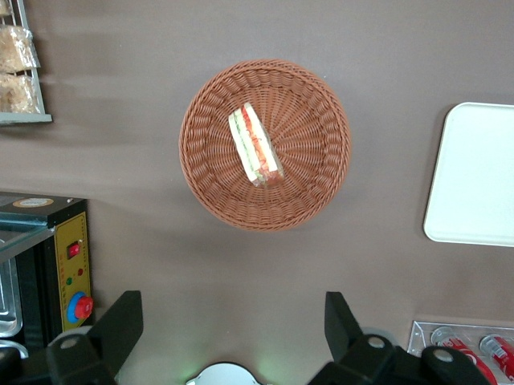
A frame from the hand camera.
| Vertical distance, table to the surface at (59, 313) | 5 inches. |
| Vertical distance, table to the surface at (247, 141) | 4 inches. |
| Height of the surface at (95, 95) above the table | 0 inches. |
